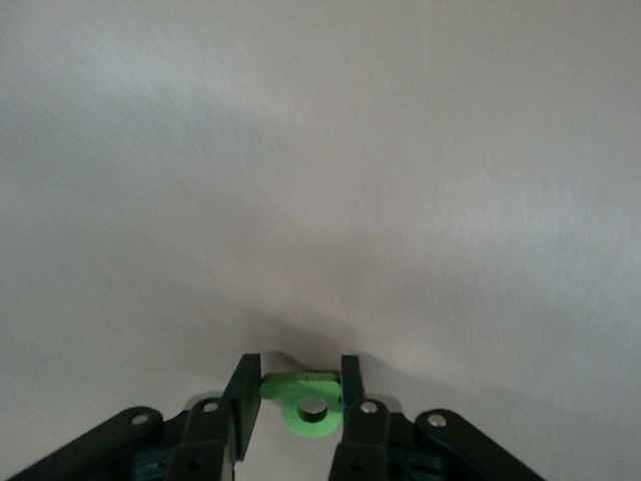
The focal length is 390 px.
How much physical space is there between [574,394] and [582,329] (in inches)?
1.09

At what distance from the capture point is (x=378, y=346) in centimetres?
16.1

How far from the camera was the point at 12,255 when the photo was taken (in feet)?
0.55

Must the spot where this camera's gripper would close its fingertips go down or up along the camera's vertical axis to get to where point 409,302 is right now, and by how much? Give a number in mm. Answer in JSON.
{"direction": "up", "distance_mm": 39}

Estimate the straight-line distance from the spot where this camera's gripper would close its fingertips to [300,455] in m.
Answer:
0.03

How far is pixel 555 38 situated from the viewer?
0.14 metres

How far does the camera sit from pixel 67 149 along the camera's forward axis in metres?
0.16

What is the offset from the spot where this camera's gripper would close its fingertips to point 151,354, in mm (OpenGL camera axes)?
(-65, 15, -4)

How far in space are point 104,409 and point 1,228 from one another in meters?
0.09

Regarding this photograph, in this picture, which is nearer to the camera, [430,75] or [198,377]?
[430,75]

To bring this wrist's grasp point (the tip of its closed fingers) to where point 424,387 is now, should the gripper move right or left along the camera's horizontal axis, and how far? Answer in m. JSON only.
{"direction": "right", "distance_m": 0.052}

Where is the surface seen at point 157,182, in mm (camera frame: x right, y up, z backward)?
(-68, 25, -159)

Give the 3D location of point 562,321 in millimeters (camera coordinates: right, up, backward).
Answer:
(96, -31, -154)

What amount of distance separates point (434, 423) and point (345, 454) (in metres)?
0.03

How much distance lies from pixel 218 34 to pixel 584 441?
0.22 meters

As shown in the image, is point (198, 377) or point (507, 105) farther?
point (198, 377)

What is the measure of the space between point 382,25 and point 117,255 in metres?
0.14

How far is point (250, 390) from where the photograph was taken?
14.1 cm

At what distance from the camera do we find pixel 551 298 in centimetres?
15.4

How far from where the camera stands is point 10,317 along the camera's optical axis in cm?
17.1

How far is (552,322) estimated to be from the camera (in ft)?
0.51

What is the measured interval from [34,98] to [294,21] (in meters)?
0.11

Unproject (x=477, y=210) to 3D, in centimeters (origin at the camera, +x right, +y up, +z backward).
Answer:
(6.0, 1.3, -15.2)

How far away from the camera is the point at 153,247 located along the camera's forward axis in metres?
0.16
